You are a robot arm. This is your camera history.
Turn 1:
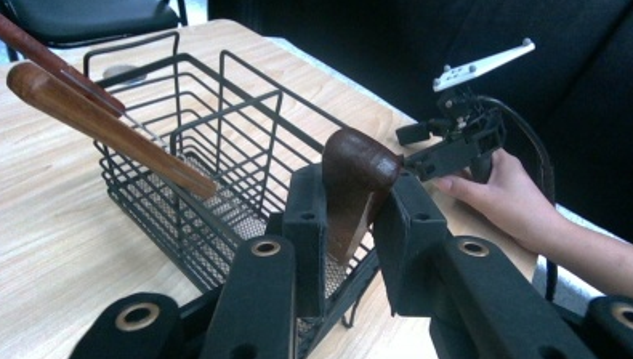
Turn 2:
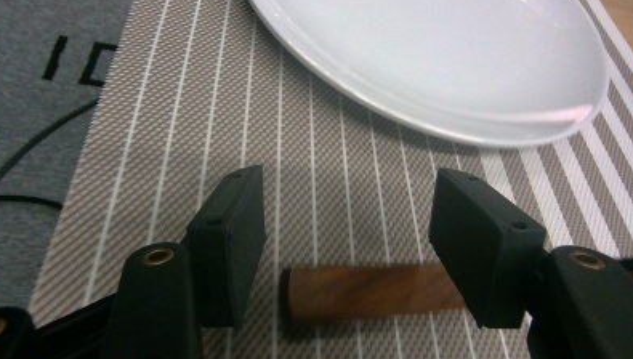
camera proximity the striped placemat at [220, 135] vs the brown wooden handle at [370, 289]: brown wooden handle
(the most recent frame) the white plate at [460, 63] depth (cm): 17.7
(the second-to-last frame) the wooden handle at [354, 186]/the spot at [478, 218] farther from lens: spot at [478, 218]
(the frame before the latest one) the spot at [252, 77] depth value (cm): 50.2
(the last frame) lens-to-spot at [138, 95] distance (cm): 12.6
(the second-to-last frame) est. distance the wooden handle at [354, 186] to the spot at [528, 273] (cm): 34.2
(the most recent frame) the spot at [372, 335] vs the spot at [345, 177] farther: spot at [345, 177]
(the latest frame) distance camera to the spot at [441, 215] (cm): 9.3
